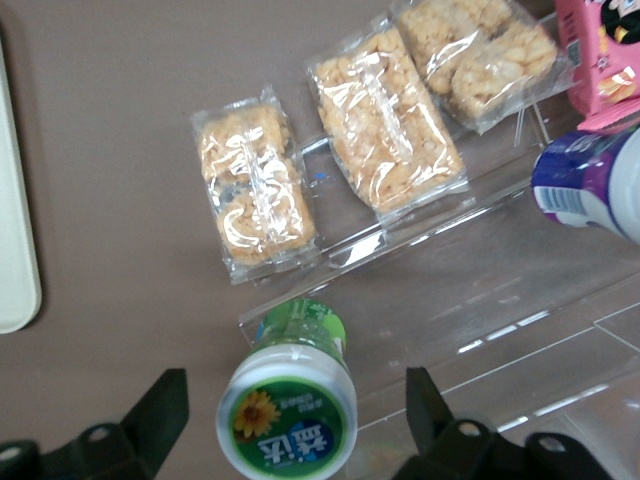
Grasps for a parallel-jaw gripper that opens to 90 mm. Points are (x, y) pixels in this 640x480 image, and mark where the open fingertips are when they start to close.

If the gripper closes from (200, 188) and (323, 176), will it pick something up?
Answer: Yes

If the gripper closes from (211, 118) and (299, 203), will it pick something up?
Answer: No

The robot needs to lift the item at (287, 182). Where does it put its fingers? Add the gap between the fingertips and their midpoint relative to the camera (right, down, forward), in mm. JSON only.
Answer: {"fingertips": [[205, 199], [322, 170]], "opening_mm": 89, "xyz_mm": [-44, -40, 279]}

